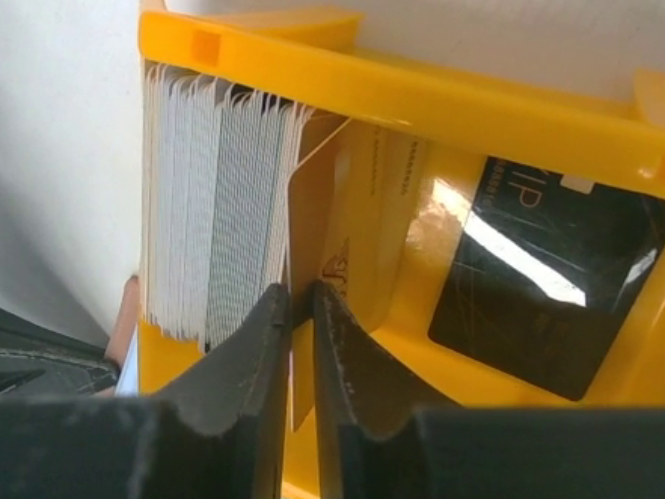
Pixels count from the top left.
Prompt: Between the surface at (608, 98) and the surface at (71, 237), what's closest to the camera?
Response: the surface at (608, 98)

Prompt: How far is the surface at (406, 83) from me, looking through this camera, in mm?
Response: roughly 108 millimetres

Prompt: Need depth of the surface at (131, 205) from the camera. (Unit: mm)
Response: roughly 253 millimetres

